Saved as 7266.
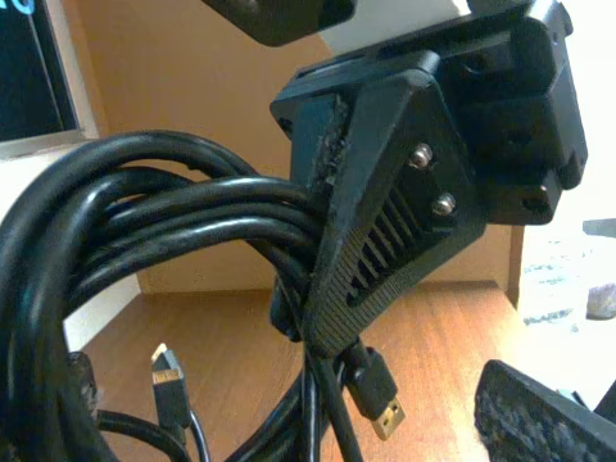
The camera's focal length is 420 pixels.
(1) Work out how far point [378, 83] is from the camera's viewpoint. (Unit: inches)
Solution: 4.9
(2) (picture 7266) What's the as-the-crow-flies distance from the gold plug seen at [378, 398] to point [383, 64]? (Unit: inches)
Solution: 4.0
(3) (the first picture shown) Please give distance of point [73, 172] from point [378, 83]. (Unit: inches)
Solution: 3.4
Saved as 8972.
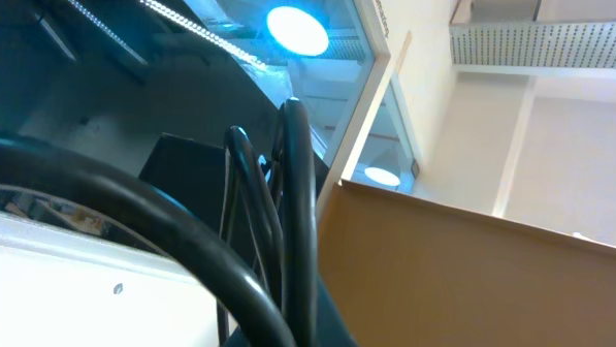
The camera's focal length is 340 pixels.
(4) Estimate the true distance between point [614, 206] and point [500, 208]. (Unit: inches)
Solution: 18.8
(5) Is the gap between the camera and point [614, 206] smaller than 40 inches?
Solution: nope
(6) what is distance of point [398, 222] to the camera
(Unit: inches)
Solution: 37.9
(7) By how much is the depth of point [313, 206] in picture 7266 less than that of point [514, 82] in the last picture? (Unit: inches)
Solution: 75.1
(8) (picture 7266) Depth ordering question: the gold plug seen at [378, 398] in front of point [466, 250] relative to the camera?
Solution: yep
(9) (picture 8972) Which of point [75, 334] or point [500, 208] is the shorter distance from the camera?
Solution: point [75, 334]
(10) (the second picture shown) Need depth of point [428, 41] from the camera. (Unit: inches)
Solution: 60.0
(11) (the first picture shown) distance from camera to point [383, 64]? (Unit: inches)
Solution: 5.2
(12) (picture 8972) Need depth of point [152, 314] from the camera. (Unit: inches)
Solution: 24.5
